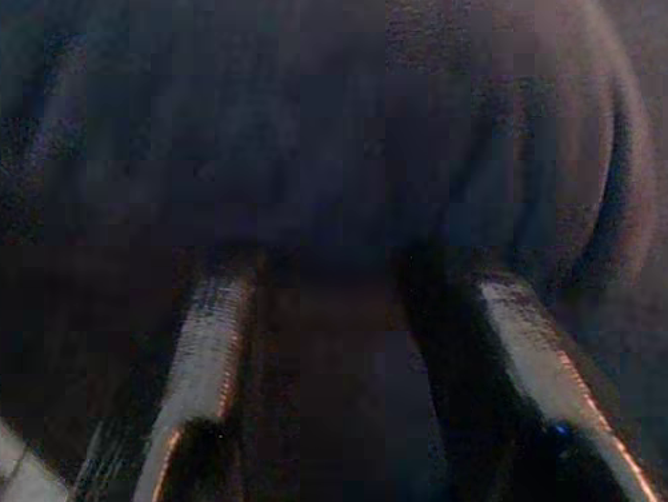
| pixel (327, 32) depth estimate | 8.7 centimetres. |
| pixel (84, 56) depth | 8.4 centimetres. |
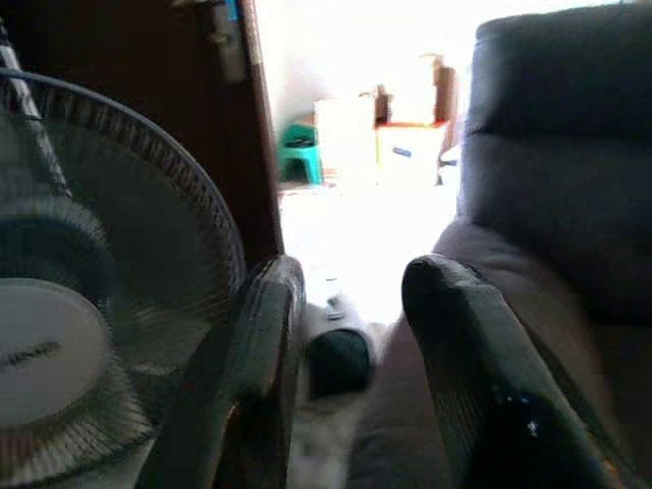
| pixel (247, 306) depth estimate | 7.2 centimetres. |
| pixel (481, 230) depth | 77.1 centimetres. |
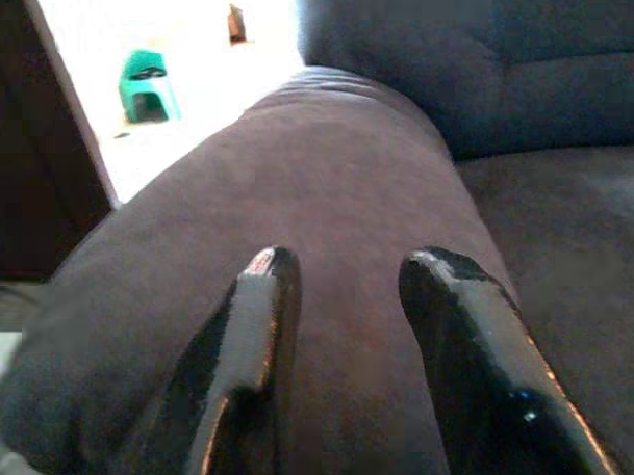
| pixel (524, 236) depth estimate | 38.8 centimetres. |
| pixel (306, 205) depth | 23.6 centimetres. |
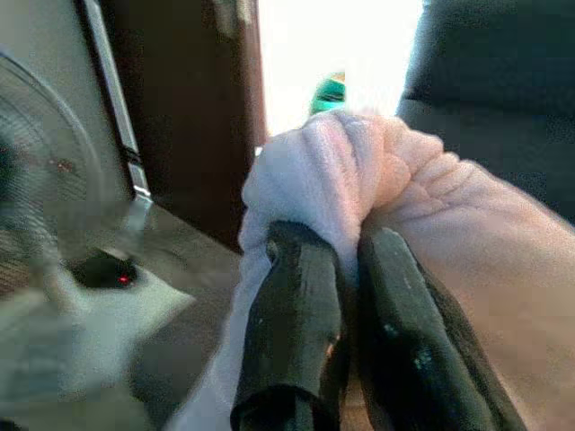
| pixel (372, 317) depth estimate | 6.6 centimetres. |
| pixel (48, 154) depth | 48.5 centimetres. |
